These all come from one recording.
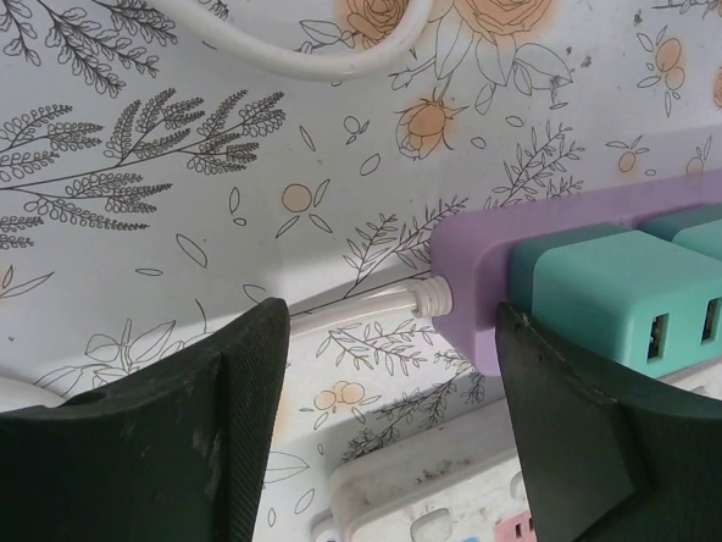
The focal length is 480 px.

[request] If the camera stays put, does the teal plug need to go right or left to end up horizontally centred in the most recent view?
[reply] left
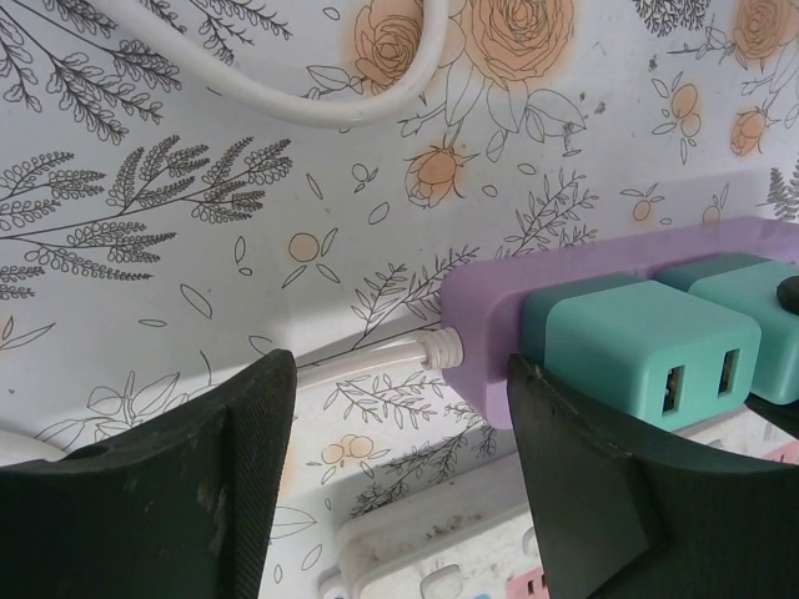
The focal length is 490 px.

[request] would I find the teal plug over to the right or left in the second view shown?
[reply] right
